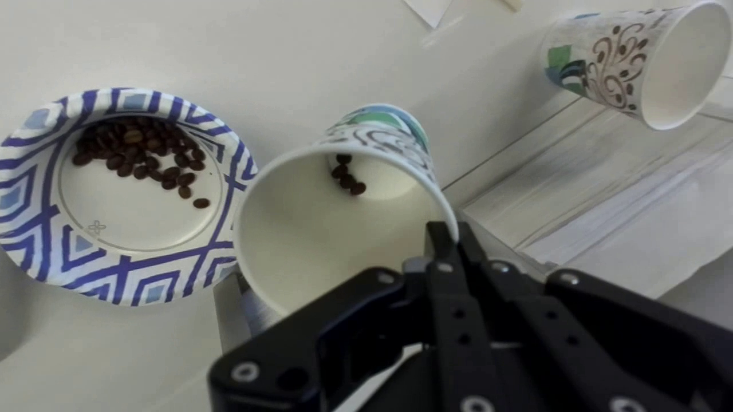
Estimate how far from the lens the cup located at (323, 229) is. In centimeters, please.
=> ~22.0 cm
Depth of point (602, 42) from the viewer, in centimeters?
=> ~31.4 cm
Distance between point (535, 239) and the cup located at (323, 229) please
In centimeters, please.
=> ~19.3 cm
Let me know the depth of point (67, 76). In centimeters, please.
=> ~25.3 cm
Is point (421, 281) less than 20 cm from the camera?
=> yes
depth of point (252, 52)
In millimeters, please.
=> ~287 mm
